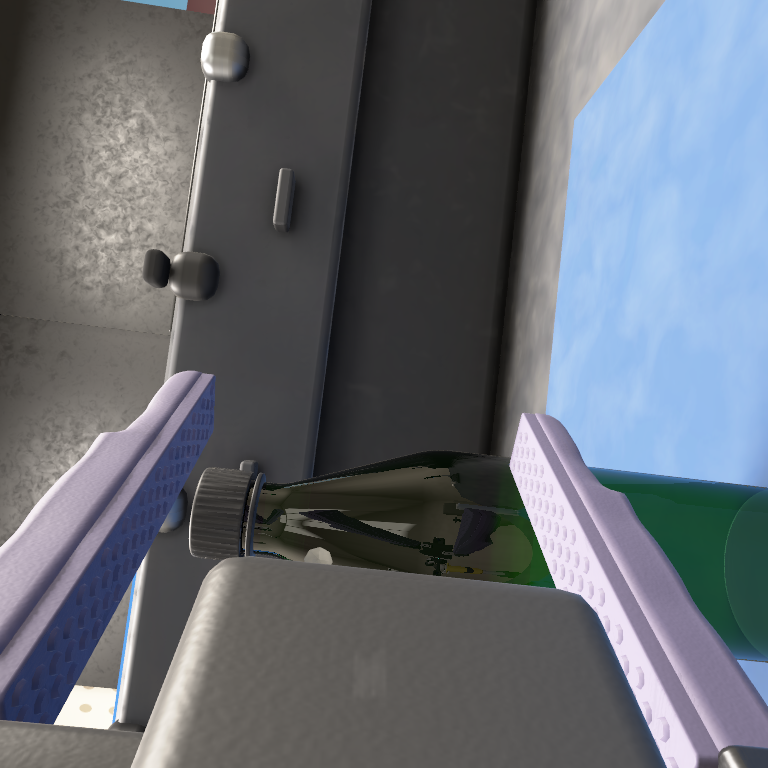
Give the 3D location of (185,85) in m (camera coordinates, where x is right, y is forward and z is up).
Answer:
(-0.946, 2.980, 1.423)

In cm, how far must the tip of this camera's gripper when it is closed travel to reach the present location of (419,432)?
53.8

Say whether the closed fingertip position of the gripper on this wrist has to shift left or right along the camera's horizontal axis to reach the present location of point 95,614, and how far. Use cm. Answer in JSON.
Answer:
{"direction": "left", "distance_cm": 3.9}

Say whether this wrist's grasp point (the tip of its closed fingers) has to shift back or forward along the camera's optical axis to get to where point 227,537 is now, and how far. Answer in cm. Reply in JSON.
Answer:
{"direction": "forward", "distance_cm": 2.9}

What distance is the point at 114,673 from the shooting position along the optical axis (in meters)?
2.79

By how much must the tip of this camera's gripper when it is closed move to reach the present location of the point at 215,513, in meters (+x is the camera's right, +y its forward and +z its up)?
(-0.049, 0.029, -0.031)

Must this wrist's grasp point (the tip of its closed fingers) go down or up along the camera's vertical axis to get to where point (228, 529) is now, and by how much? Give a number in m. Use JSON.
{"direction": "down", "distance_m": 0.036}

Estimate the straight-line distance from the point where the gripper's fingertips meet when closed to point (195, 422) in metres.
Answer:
0.05

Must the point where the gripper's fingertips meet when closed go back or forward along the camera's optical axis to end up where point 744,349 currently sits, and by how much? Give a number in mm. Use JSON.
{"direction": "forward", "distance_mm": 88}

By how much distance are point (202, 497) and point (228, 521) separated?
0.01 metres

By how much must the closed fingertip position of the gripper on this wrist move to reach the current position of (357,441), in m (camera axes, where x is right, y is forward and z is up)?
(-0.025, 0.529, -0.054)

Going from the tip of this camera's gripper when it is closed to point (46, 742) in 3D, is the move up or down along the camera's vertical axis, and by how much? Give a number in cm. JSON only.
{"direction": "down", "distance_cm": 2.2}

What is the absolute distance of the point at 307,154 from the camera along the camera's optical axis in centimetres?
66.4

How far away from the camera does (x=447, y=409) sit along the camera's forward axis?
707mm

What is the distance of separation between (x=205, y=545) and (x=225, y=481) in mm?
21

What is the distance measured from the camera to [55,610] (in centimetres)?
8.3

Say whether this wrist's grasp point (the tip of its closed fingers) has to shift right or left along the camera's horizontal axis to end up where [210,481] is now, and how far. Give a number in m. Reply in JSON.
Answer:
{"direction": "left", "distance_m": 0.052}

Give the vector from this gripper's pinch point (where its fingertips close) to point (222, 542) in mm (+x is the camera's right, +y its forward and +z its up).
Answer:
(-47, 30, -40)

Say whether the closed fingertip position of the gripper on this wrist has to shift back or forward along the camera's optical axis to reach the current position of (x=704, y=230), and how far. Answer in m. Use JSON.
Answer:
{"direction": "forward", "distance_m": 0.130}
